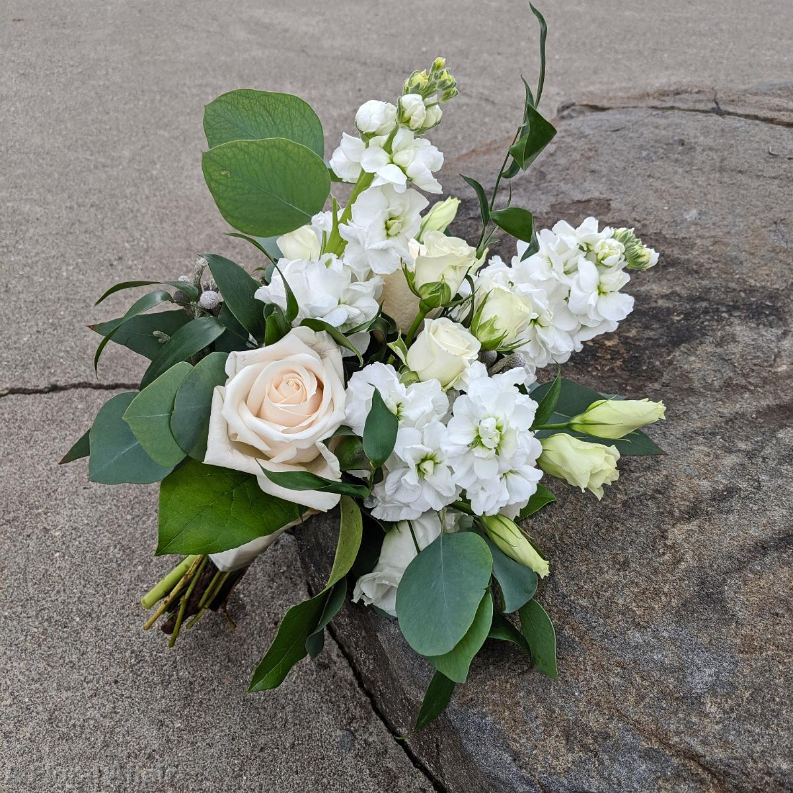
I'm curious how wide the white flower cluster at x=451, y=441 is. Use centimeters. 10.0 cm
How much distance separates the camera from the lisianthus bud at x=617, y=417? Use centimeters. 66.6 cm
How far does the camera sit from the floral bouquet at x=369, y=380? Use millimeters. 635 mm
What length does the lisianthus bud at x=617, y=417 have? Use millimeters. 54 mm
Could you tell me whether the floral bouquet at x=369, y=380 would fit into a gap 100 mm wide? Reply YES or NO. NO
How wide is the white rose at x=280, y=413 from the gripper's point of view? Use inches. 3.4 in
